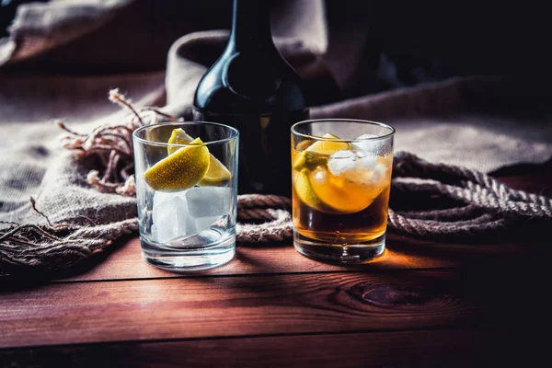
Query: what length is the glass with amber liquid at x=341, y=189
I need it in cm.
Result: Somewhere around 9.4 cm.
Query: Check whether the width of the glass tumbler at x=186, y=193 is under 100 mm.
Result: yep
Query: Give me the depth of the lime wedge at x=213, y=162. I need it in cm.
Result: It's roughly 66.0 cm from the lens.
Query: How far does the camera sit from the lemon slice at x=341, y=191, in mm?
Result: I'd say 662 mm.
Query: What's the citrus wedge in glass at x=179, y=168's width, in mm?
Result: Maybe 24 mm.
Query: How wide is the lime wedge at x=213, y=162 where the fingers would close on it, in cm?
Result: Probably around 2.1 cm.
